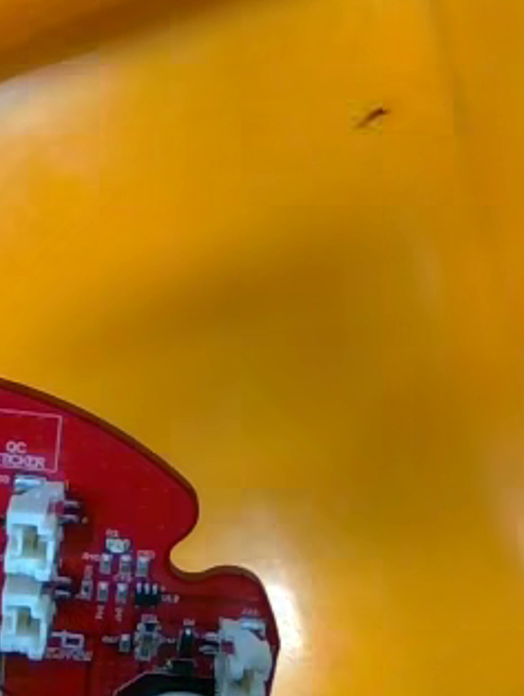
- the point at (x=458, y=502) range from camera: 10in
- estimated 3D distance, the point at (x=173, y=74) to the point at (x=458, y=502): 5in
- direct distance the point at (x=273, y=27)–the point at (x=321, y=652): 7in
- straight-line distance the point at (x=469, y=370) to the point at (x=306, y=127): 3in
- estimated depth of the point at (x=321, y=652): 10in
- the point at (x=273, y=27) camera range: 8in
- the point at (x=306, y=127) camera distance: 8in
